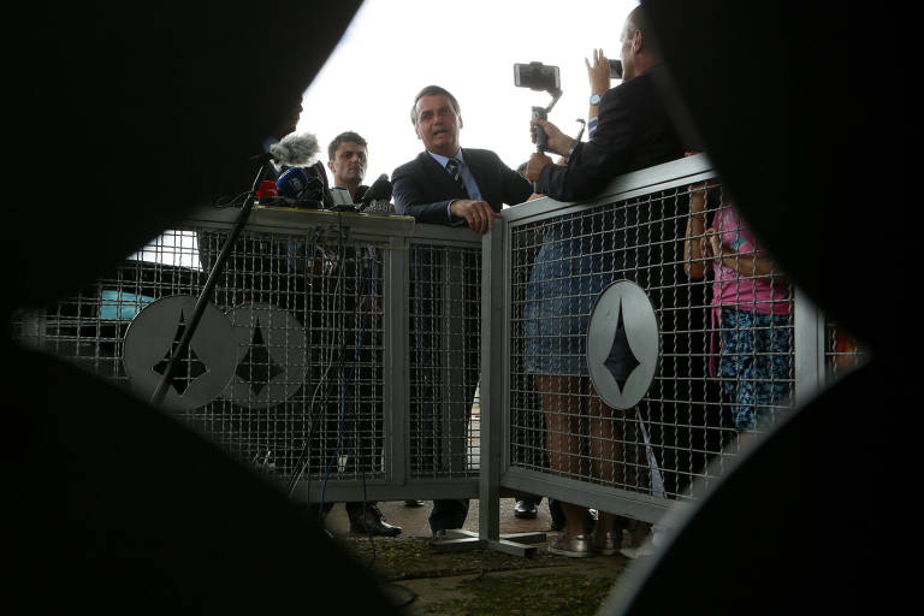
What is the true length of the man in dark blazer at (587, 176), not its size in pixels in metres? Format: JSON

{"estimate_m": 1.70}

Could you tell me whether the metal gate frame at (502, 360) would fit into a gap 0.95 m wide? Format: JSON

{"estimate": false}

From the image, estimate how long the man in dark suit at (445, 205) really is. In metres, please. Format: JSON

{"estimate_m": 1.75}

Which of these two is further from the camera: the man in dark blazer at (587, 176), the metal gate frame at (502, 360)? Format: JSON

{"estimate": "metal gate frame"}

